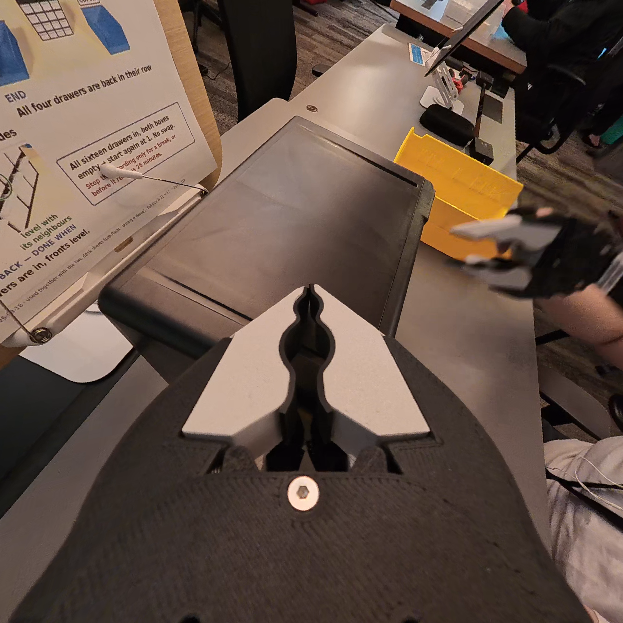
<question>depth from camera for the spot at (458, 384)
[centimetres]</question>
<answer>Relative to the camera, the spot at (458, 384) sits at a depth of 41.6 centimetres.</answer>
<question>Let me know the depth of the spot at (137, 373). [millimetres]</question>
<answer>The z-distance from the camera to the spot at (137, 373) is 310 millimetres.</answer>
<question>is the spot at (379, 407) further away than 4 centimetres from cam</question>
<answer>yes</answer>
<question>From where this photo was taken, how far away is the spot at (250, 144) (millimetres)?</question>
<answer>The camera sees the spot at (250, 144) at a depth of 572 millimetres.</answer>
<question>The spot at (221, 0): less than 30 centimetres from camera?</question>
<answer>no</answer>
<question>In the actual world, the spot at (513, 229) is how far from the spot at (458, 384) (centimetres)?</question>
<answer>The vector from the spot at (513, 229) to the spot at (458, 384) has a length of 24.7 centimetres.</answer>
